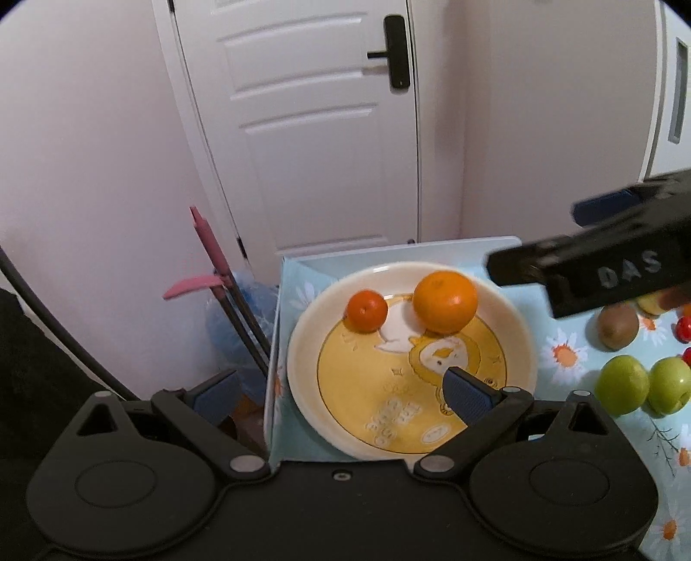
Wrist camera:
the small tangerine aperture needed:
3.6 cm.
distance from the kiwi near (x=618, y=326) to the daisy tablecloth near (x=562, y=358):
6.9 cm.
